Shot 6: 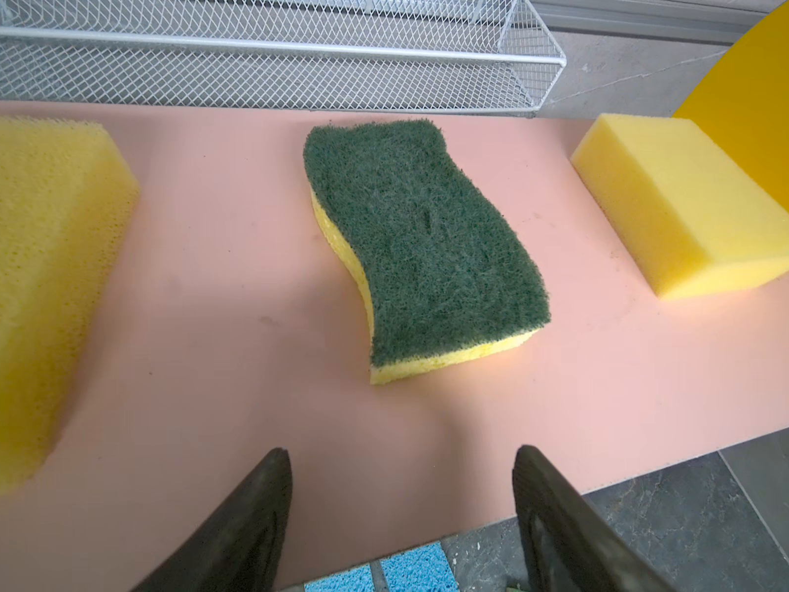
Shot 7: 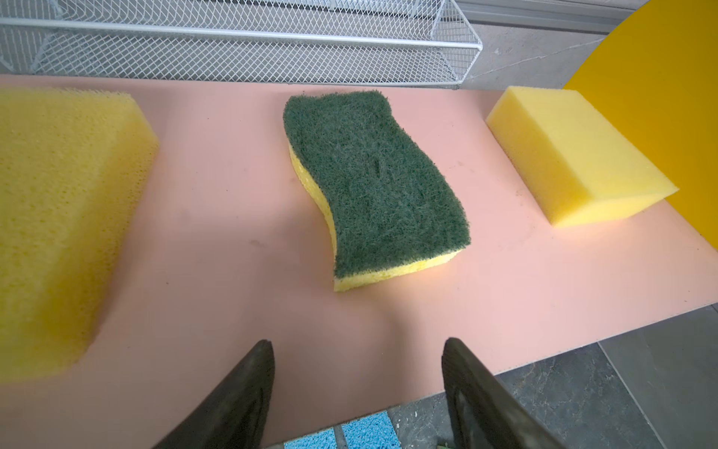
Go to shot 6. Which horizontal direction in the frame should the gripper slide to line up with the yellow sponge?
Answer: Left.
